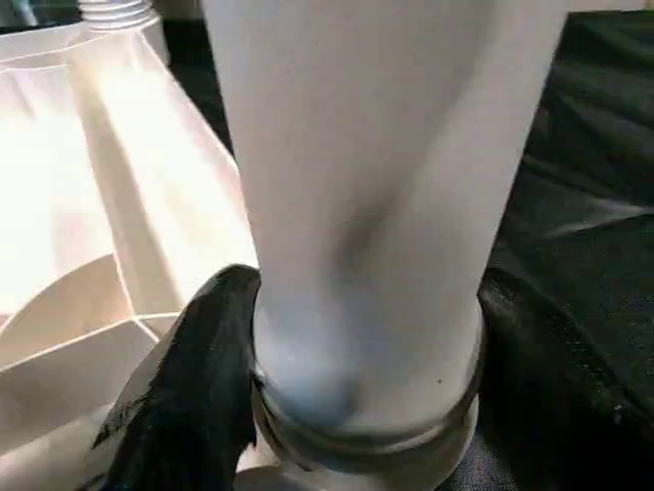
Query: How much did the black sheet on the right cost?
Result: The photo doesn't show a price, so I can't tell what it cost.
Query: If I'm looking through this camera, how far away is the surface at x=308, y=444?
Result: 84 mm.
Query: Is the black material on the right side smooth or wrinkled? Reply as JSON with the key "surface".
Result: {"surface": "wrinkled"}
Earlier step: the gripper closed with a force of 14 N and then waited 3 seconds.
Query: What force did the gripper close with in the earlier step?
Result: The gripper closed with a force of 14 N.
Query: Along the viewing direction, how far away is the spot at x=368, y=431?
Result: 78 mm.
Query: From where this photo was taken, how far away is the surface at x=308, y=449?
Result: 84 mm.
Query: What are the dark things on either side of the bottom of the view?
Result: They look like the black fingers of the gripper.
